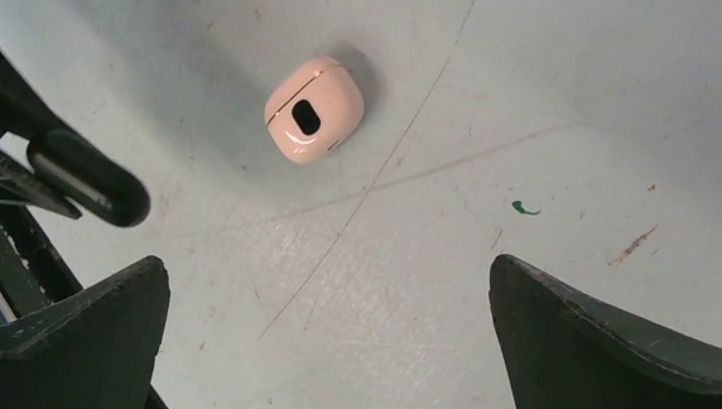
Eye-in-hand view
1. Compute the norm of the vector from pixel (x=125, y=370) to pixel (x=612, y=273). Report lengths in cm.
19.6 centimeters
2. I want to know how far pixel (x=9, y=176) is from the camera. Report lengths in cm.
25.5 centimeters
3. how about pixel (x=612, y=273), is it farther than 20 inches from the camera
no
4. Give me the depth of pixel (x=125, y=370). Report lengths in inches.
4.5 inches
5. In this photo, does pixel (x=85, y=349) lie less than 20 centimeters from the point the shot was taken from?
yes
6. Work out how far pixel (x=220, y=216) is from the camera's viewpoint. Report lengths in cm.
33.3 centimeters
